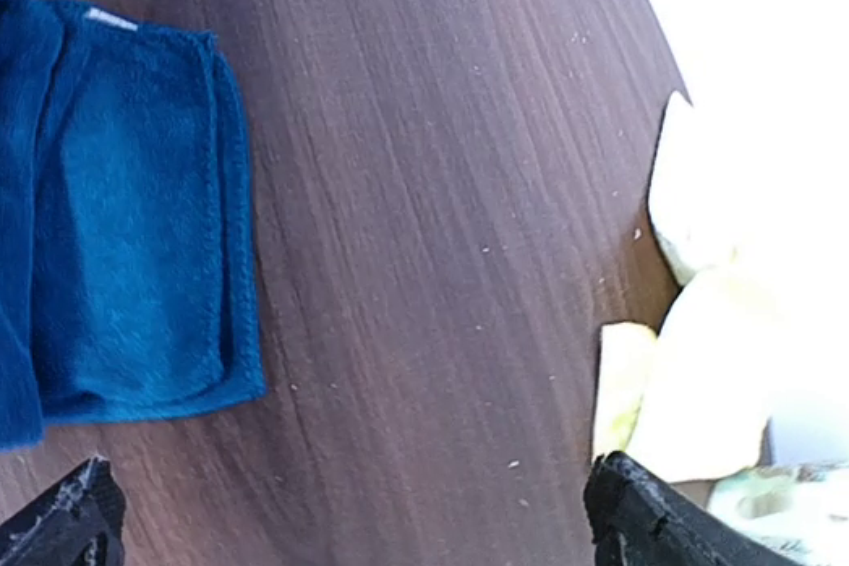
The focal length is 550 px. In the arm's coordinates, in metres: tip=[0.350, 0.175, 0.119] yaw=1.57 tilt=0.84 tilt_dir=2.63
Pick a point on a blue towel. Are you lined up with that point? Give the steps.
Blue towel: at (57, 242)
Going straight down, the gripper lands at: (214, 433)
Error right in the image ≈ -0.059 m
Error up in the image ≈ 0.063 m
Image right, in the arm's axes = (cos(yaw), sin(yaw)) = (cos(1.57), sin(1.57)) = (0.001, 1.000)
Image up, in the arm's axes = (-sin(yaw), cos(yaw)) = (-1.000, 0.001)
Move = error right × image right + error up × image up = -0.059 × (0.001, 1.000) + 0.063 × (-1.000, 0.001) = (-0.063, -0.059) m
New position = tip + move = (0.350, 0.175) + (-0.063, -0.059) = (0.287, 0.116) m
Distance to move = √((-0.063)² + (-0.059)²) = 0.086 m
Lined up (within 0.02 m)? 0.086 ≥ 0.02, so no
